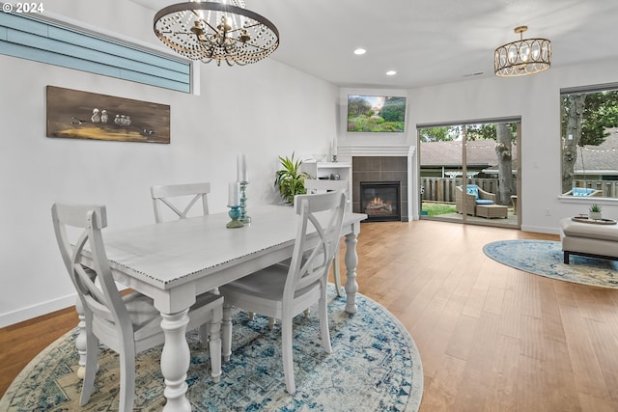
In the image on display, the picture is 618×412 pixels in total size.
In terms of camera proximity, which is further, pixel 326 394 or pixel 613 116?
pixel 613 116

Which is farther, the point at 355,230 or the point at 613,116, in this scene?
the point at 613,116

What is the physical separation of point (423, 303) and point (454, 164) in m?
4.66

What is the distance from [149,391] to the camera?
5.07ft

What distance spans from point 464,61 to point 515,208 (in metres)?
3.01

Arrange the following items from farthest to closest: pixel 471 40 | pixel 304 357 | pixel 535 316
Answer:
pixel 471 40, pixel 535 316, pixel 304 357

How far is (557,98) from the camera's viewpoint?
4961mm

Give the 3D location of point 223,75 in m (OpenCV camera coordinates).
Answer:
(-1.01, -1.54, 3.66)

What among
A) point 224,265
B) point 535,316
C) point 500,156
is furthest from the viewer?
point 500,156

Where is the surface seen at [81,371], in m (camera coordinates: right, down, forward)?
(-1.19, 0.87, 1.62)

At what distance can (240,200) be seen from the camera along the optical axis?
1.96m

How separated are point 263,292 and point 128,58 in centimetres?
255

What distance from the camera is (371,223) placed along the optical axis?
20.4 ft

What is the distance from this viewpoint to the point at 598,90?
4.82 m

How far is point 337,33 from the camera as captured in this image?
11.9ft

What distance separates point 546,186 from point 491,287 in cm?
336

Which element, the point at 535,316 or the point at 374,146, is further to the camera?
the point at 374,146

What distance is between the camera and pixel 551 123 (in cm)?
502

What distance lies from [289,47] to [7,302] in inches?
150

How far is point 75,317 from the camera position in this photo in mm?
2352

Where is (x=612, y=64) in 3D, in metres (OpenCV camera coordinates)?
(4.49, -2.10, 4.59)

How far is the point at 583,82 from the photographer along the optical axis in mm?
4781

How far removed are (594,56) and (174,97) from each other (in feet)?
18.7
